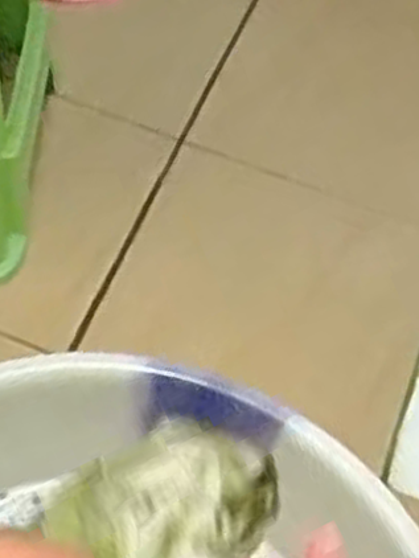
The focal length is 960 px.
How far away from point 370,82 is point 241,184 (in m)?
0.201

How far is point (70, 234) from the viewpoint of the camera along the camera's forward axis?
36.81 inches

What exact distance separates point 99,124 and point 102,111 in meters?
0.018

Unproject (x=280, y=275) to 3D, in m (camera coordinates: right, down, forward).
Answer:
(0.070, -0.002, 0.985)

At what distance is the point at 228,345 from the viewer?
964mm

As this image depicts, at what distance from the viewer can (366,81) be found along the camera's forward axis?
43.57 inches

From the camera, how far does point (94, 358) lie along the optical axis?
2.209 feet

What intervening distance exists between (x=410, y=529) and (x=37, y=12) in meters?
0.572

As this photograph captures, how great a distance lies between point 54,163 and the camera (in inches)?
38.31

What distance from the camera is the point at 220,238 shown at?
0.997 metres

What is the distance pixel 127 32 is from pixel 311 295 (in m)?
0.360

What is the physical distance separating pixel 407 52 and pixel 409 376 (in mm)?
400

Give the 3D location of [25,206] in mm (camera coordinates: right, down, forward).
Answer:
(-170, -66, 896)

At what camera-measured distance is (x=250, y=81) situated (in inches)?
42.52

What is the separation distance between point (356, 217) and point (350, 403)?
0.200 meters

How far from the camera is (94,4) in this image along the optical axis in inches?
44.10

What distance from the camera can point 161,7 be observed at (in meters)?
1.122

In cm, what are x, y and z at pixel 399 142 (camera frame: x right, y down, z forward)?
(19.7, -13.9, 106.7)
